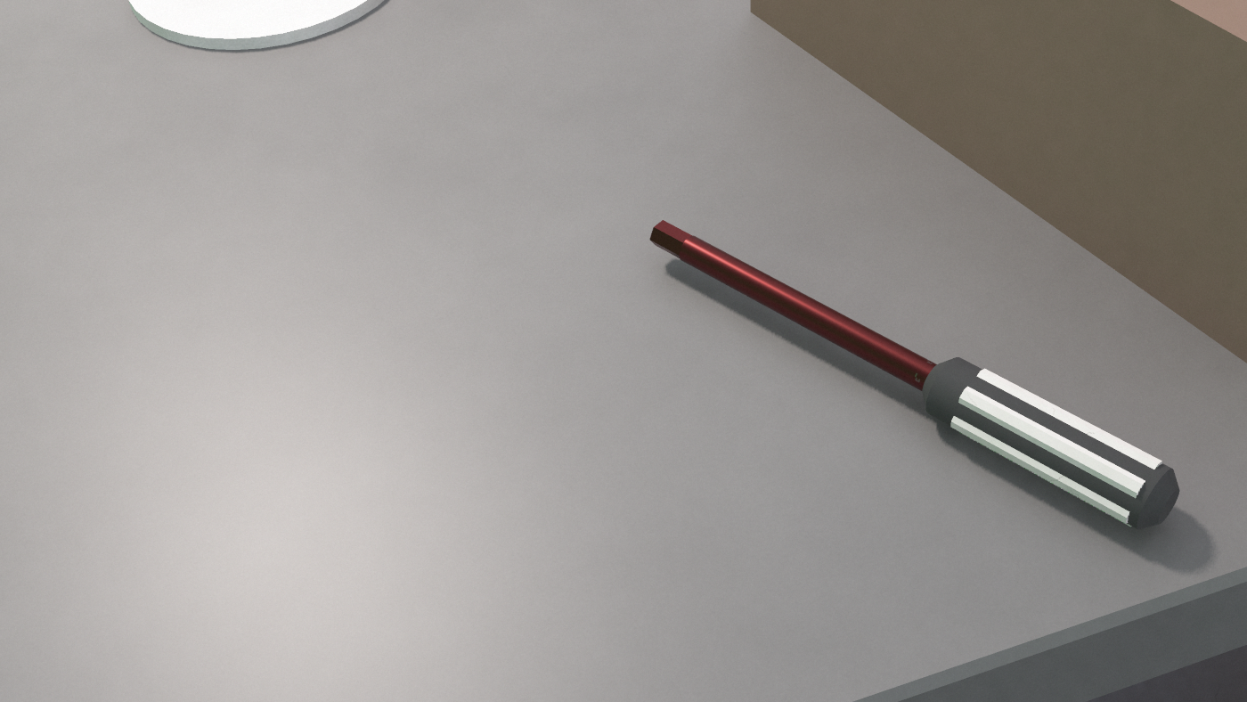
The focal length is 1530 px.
**Question:** Would the screwdriver at x=967, y=398 be more than 59 cm from the camera in this shot?
**Answer:** No.

**Question:** is the spot at pixel x=1100, y=486 behind the spot at pixel x=428, y=374 depth-wise
**Answer:** No.

**Question:** Please report the distance between the lens and the spot at pixel x=897, y=372.
**Answer:** 33.9 cm.

**Question:** Of the spot at pixel x=1132, y=55 and the spot at pixel x=346, y=22, is the latter farther from the camera?
**Answer:** Yes.

**Question:** Estimate depth: the spot at pixel x=330, y=663.
**Answer:** 30.4 cm.

